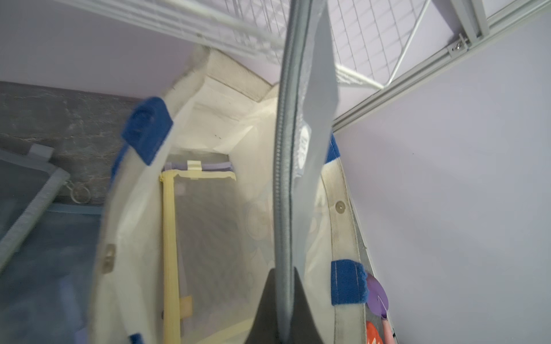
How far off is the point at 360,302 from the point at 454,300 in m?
0.530

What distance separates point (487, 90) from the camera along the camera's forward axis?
0.426m

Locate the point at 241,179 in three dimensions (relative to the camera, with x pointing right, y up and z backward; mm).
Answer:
(-67, -17, -358)

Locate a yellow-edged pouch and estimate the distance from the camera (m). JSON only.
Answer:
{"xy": [170, 238], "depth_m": 0.255}

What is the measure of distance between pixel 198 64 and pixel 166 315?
250 mm

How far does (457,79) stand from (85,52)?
710 millimetres

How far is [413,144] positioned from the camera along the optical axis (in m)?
0.535

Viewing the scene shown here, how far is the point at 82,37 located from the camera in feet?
0.772

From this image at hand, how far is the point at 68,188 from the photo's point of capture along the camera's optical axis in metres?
0.253

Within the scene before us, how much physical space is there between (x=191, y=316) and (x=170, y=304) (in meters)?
0.032

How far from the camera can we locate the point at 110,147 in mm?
296

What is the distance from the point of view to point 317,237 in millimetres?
236

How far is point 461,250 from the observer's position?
481mm

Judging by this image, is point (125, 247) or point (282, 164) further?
point (125, 247)

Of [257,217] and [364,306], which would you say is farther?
[257,217]

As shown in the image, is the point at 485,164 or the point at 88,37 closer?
the point at 88,37

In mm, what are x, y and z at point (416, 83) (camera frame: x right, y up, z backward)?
(366, 212, -509)

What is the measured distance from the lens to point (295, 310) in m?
0.067
